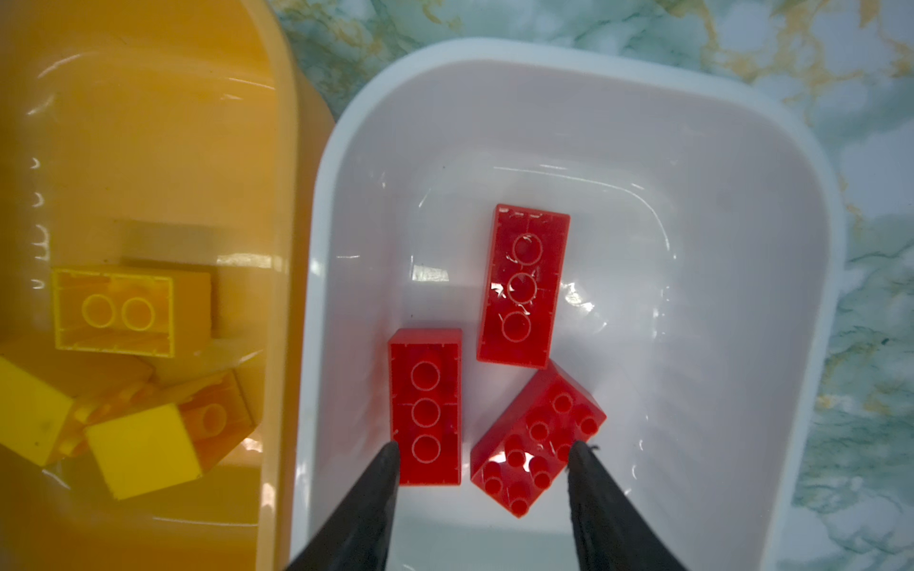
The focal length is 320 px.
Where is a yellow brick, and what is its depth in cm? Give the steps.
Pixel: (122, 310)
Edge pixels: (128, 353), (133, 268)
Apparent span = sqrt((133 - 128)**2 + (353 - 268)**2) = 85 px
Real span ~ 3.3 cm
Distance from the camera = focal length * real span / apparent span = 320 * 3.3 / 85 = 12.4 cm
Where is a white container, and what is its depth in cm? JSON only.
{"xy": [690, 177], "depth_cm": 13.2}
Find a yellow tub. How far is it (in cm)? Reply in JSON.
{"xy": [166, 123], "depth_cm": 14.5}
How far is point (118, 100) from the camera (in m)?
0.143
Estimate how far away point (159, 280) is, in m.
0.130
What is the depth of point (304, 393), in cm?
9.6
